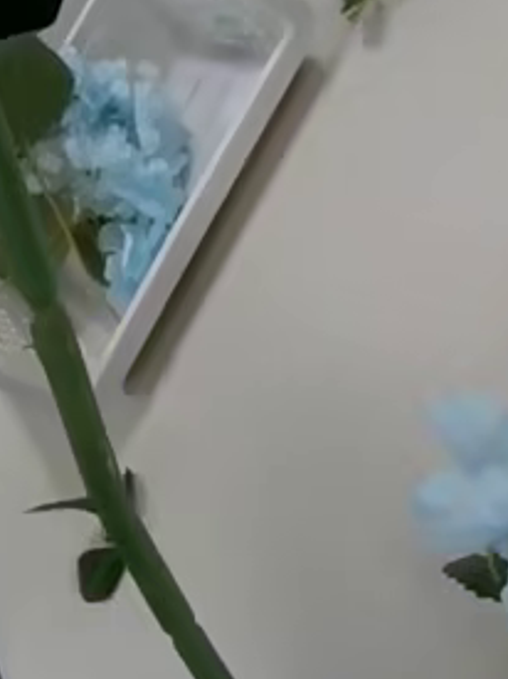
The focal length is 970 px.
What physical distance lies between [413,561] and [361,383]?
11.4cm

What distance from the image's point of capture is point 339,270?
0.620 meters

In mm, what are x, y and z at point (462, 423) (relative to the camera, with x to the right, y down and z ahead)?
(70, 27, 330)

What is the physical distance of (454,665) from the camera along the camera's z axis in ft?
1.459

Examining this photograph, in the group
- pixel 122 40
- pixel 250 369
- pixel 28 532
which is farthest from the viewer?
pixel 122 40

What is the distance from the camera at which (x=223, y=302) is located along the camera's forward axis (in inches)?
28.19

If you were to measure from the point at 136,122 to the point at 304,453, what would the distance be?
0.344 m

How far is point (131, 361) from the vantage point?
75.0 cm

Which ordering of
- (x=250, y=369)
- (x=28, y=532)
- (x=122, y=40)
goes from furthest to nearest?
(x=122, y=40) → (x=28, y=532) → (x=250, y=369)

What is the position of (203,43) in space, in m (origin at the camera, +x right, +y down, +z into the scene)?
(-0.049, -0.283, 0.898)

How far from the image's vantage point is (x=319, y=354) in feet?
1.981

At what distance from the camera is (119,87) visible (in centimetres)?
80.4

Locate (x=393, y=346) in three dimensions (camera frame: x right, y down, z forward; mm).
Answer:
(79, 3, 553)

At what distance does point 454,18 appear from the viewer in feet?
2.039

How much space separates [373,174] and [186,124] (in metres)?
0.294

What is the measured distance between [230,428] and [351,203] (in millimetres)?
167

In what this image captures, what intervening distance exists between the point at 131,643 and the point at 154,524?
0.074 meters

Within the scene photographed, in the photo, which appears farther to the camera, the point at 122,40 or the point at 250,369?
the point at 122,40

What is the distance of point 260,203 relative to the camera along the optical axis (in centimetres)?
73.0

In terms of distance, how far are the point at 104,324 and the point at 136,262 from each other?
88 millimetres

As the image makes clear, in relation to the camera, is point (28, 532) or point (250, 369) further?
point (28, 532)

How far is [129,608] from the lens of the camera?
0.661m
